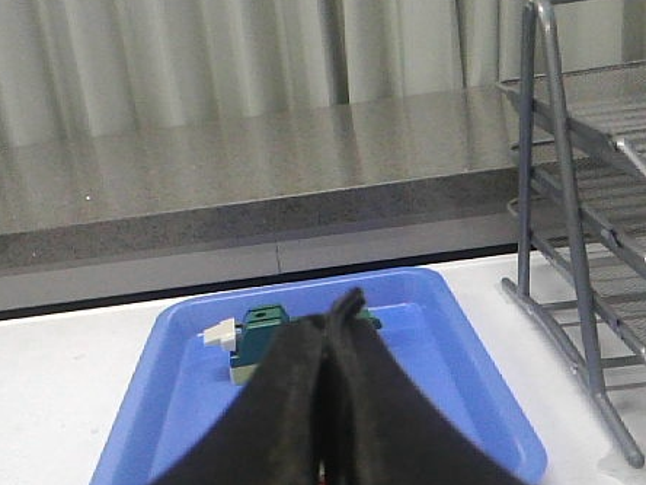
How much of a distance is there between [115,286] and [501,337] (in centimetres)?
41.4

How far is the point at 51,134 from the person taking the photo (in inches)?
52.44

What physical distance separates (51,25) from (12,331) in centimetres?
73.7

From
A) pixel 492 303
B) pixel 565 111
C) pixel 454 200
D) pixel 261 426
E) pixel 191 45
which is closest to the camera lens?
pixel 261 426

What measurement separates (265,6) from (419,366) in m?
0.885

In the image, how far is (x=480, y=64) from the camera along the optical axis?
50.08 inches

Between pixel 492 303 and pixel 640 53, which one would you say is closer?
pixel 492 303

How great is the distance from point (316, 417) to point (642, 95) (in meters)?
0.649

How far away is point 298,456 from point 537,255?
667 mm

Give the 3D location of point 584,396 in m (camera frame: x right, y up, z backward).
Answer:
(0.180, -0.106, -0.501)

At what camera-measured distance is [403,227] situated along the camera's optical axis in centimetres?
76.0

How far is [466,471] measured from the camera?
75 millimetres

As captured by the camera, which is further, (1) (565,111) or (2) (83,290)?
(2) (83,290)

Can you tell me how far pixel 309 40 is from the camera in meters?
1.254

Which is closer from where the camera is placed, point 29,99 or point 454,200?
point 454,200

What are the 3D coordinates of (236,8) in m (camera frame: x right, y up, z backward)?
(-0.151, 0.408, -1.224)

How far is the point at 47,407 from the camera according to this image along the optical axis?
587mm

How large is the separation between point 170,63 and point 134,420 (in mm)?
883

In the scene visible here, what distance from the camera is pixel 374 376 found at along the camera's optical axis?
0.322ft

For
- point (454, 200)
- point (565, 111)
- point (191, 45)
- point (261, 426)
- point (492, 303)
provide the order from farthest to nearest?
point (191, 45) > point (454, 200) > point (492, 303) > point (565, 111) > point (261, 426)

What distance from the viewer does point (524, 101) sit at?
53.5 centimetres

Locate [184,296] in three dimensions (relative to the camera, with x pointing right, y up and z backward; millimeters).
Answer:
(-152, -59, -786)

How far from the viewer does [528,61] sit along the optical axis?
51.3cm
